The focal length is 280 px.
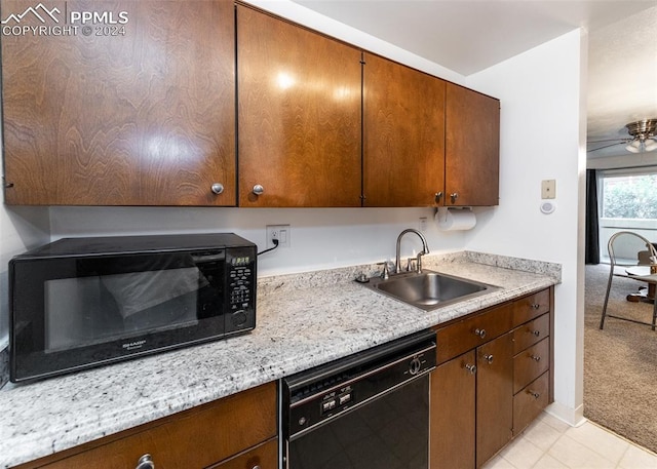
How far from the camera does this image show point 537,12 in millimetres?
1479

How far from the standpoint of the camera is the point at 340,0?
4.61 feet

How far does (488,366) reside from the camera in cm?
134

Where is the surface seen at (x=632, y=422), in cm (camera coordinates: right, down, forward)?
(182, 112, 169)

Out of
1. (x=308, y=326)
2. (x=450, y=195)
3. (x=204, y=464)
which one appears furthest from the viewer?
(x=450, y=195)

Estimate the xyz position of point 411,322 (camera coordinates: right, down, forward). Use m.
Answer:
(0.31, 0.33, 1.06)

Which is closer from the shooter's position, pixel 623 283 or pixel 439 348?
pixel 439 348

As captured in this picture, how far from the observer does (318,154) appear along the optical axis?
45.9 inches

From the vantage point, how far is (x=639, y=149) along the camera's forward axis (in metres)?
3.66

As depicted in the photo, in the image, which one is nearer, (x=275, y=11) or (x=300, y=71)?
(x=300, y=71)

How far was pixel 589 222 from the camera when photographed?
6.07 meters

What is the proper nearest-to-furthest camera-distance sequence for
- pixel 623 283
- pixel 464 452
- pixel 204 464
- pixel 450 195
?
1. pixel 204 464
2. pixel 464 452
3. pixel 450 195
4. pixel 623 283

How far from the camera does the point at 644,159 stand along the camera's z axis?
5.34 metres

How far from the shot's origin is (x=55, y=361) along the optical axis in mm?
681

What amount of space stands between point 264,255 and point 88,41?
956 millimetres

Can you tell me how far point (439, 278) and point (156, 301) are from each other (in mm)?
1545

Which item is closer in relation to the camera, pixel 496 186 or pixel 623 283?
pixel 496 186

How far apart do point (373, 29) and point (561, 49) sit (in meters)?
1.13

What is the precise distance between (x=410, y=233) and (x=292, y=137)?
3.77 ft

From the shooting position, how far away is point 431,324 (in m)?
1.09

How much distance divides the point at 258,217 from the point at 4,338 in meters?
0.89

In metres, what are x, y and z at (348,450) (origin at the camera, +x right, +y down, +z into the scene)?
(0.06, 0.69, 0.91)

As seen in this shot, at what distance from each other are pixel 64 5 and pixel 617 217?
8.52m
